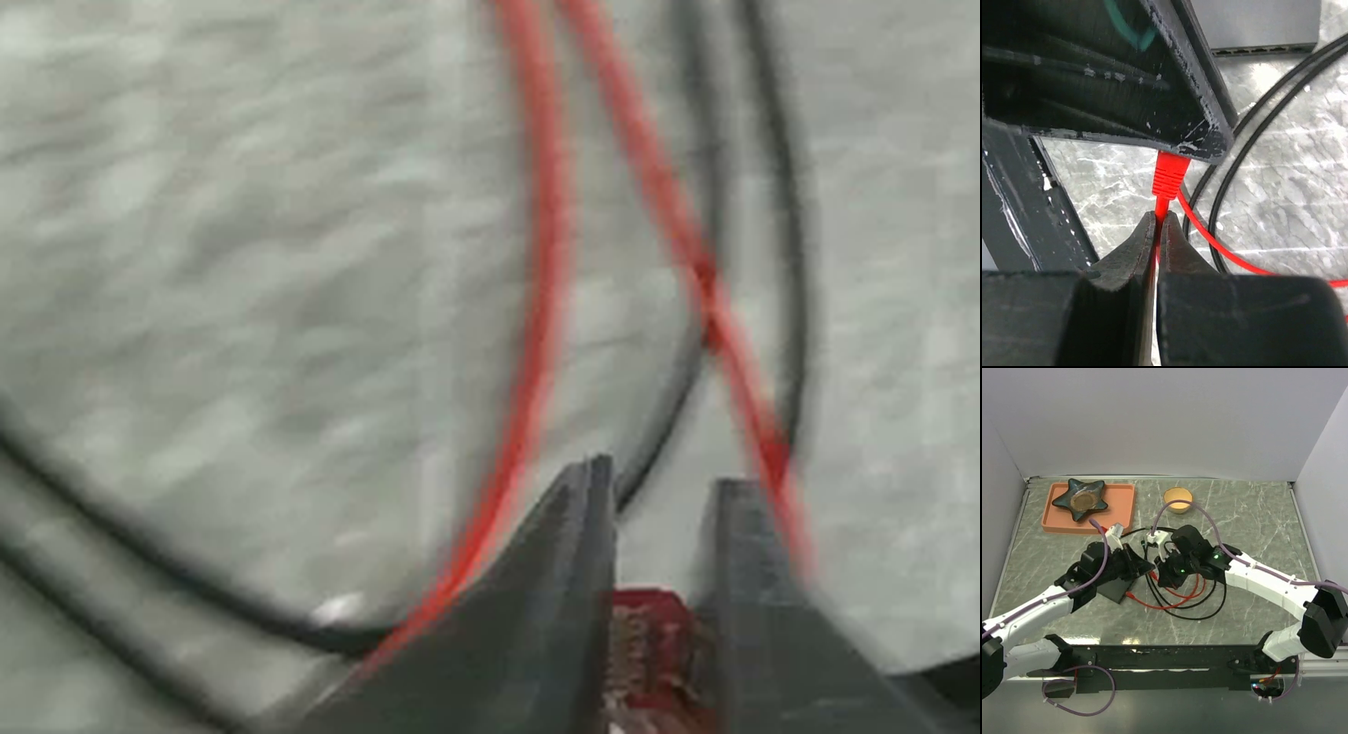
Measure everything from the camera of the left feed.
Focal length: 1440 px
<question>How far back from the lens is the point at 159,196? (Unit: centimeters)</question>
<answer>29.2 centimeters</answer>
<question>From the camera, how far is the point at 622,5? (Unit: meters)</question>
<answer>0.379 meters</answer>
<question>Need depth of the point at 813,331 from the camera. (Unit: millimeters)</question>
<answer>431 millimeters</answer>
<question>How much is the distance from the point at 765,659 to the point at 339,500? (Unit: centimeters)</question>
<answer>23.0 centimeters</answer>
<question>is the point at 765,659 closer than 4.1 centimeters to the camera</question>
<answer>No</answer>
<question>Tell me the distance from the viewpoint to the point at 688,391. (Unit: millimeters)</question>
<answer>391 millimeters</answer>
